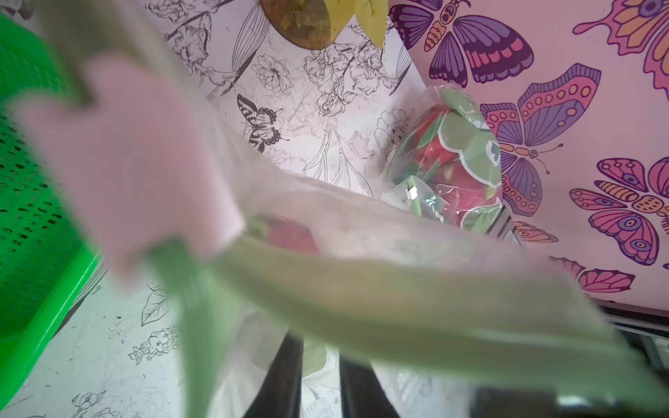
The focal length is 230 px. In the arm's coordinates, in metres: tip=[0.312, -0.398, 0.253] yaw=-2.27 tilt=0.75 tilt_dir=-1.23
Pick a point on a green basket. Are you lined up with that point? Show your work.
Green basket: at (47, 263)
Spot straight below the gripper: (323, 337)
Offset right in the picture ~ -0.189 m
Offset up in the picture ~ 0.019 m
Picture right, in the arm's axes = (cos(yaw), sin(yaw)) = (cos(-2.27), sin(-2.27)) = (-0.644, -0.765)
Picture up, in the arm's axes = (-sin(yaw), cos(yaw)) = (0.765, -0.644)
Move = offset right * picture right + offset up * picture up = -0.189 * (-0.644, -0.765) + 0.019 * (0.765, -0.644) = (0.136, 0.132) m
Target = tip + move = (0.312, -0.398) + (0.136, 0.132) = (0.448, -0.266) m
Length of the move = sqrt(0.136**2 + 0.132**2) = 0.190 m
Lined up (within 0.02 m)? 0.190 >= 0.02, so no
